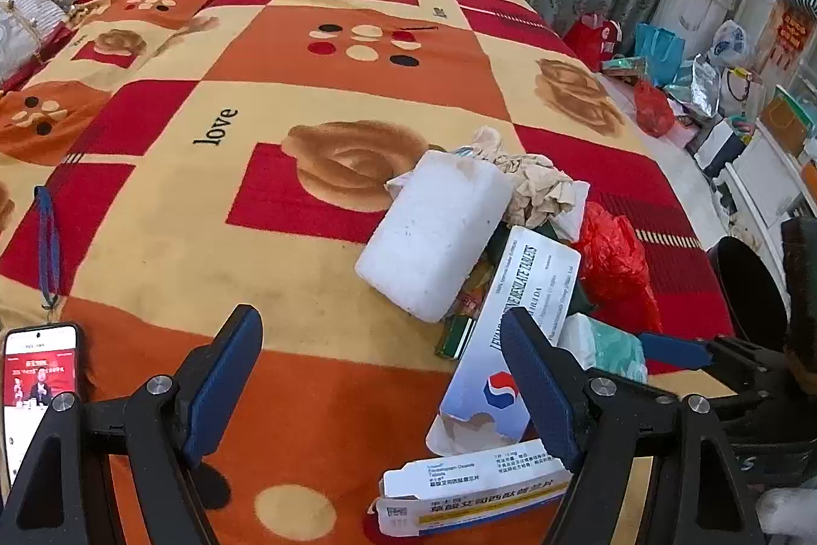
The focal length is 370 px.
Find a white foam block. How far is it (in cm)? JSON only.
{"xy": [433, 236], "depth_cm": 18.5}
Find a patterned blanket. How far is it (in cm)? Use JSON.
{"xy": [266, 81], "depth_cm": 35.2}
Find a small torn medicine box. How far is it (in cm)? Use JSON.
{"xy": [469, 493], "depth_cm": 11.9}
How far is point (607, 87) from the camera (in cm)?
171.8
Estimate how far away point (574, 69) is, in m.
0.50
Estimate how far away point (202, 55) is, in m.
0.38
